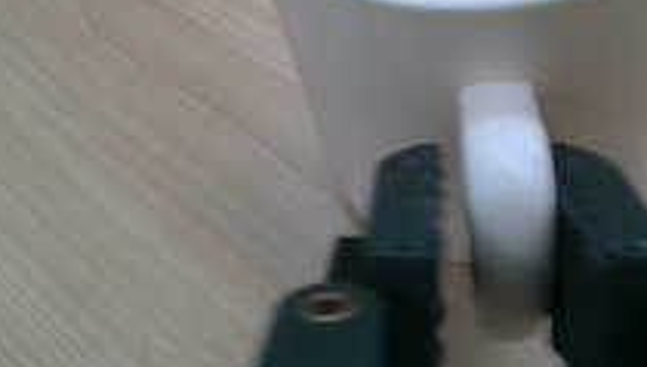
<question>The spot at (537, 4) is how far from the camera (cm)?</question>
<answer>7.9</answer>
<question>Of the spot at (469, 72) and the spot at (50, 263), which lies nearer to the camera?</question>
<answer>spot at (469, 72)</answer>
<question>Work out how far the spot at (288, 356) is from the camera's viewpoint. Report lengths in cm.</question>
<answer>6.3</answer>
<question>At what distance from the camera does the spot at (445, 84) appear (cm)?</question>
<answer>9.1</answer>
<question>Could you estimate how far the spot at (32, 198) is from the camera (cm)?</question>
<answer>20.2</answer>
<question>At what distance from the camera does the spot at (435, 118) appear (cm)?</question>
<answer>9.7</answer>
